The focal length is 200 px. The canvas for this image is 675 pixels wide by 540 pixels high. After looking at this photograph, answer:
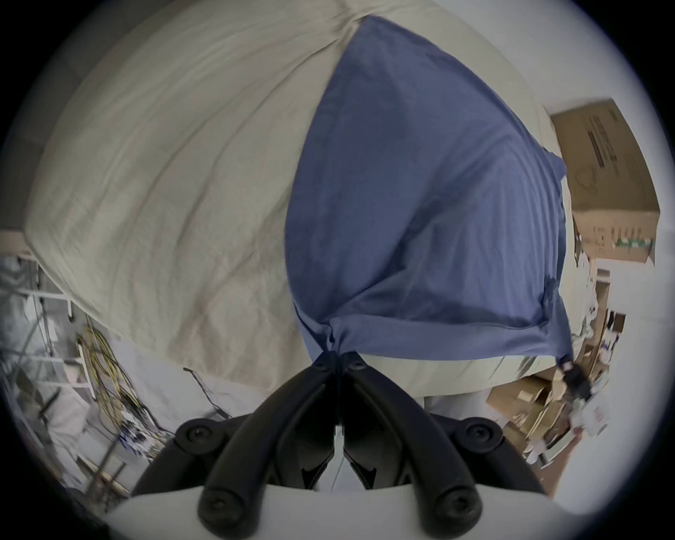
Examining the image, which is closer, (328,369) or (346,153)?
(328,369)

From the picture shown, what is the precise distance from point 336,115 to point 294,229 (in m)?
0.13

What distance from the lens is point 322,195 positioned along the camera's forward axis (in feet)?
0.57

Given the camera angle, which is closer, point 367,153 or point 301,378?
point 301,378

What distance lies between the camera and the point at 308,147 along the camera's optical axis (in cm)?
16.7

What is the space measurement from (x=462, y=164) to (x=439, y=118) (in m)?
0.06

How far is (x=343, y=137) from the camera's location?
16.8 centimetres

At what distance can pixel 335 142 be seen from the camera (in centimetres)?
16.9

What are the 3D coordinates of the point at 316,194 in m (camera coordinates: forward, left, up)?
(0.173, 0.020, 0.069)

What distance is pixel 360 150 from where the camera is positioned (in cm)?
17.1

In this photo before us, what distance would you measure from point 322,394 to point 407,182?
7.50 inches

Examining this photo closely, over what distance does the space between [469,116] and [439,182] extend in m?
0.13

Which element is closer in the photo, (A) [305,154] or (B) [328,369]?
(B) [328,369]

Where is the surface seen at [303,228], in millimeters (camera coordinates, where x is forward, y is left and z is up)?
(175, 31, 38)

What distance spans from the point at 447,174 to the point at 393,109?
3.67 inches

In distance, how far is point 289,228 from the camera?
0.17 metres

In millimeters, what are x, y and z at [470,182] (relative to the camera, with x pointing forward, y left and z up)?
(189, -157, 105)

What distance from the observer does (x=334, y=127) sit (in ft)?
0.54

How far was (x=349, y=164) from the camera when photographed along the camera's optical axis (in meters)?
0.17

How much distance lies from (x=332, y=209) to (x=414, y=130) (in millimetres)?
129

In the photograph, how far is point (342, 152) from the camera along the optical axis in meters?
0.17
